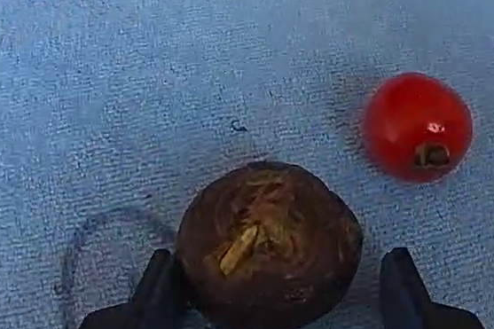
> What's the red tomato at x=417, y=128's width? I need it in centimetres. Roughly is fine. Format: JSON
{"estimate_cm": 3}
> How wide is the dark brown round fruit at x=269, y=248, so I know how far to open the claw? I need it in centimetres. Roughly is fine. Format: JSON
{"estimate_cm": 4}
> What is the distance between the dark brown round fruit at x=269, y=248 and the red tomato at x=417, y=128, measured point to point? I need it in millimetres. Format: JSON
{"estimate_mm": 49}
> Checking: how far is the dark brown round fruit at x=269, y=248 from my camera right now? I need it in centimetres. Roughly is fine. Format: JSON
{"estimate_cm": 11}
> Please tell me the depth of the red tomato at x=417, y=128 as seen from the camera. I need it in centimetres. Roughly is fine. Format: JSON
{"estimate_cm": 13}
